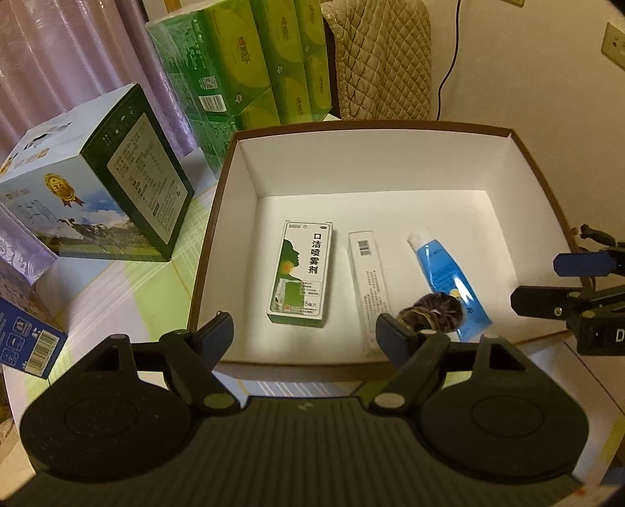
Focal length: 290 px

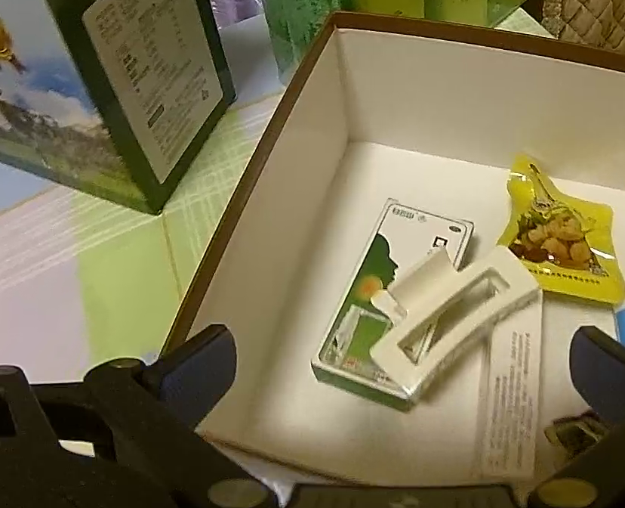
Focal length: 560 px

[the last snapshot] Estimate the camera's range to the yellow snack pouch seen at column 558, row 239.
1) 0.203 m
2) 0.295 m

2

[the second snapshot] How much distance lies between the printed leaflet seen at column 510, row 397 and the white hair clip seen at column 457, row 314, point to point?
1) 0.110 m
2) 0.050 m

2

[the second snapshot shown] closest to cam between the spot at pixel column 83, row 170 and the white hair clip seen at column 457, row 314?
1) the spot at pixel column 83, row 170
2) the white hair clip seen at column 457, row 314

2

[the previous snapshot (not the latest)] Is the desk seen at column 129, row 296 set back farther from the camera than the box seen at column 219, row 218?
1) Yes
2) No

1

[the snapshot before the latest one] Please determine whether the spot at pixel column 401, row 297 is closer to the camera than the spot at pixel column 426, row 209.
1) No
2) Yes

2

